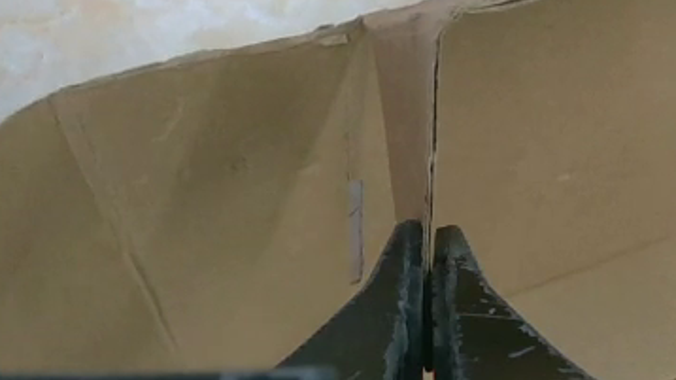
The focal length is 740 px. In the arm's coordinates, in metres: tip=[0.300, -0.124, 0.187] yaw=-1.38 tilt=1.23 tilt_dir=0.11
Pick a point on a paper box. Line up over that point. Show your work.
Paper box: pixel (627, 121)
Going straight down, the gripper lands at: (354, 336)
Gap right in the image ~ 0.087 m
Gap up in the image ~ 0.069 m
Image right, in the arm's axes = (cos(yaw), sin(yaw)) = (cos(-1.38), sin(-1.38)) = (0.190, -0.982)
Image up, in the arm's axes = (-sin(yaw), cos(yaw)) = (0.982, 0.190)
Move = gap right * image right + gap up * image up = 0.087 * (0.190, -0.982) + 0.069 * (0.982, 0.190) = (0.084, -0.072) m
Goal = tip + move = (0.300, -0.124) + (0.084, -0.072) = (0.384, -0.196) m
Distance to move = sqrt(0.084**2 + (-0.072)**2) = 0.111 m
Lined up to begin with (within 0.02 m)? 0.111 >= 0.02, so no
